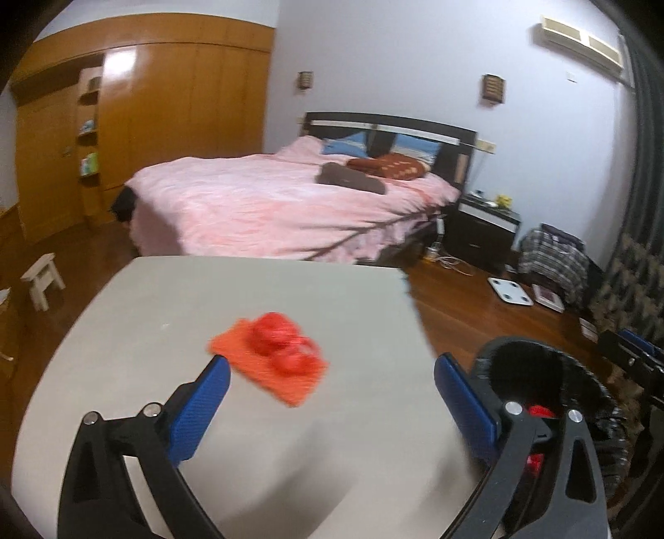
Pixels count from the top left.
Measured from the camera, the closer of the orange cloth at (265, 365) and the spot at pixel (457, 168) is the orange cloth at (265, 365).
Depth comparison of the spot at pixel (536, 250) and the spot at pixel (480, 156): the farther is the spot at pixel (480, 156).
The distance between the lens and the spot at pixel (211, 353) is 281 millimeters.
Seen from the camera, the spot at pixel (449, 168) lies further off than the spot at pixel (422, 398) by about 1558 millimeters.
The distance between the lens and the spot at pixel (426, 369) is 295 millimeters.
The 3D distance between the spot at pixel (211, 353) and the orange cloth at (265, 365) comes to 77 millimeters.
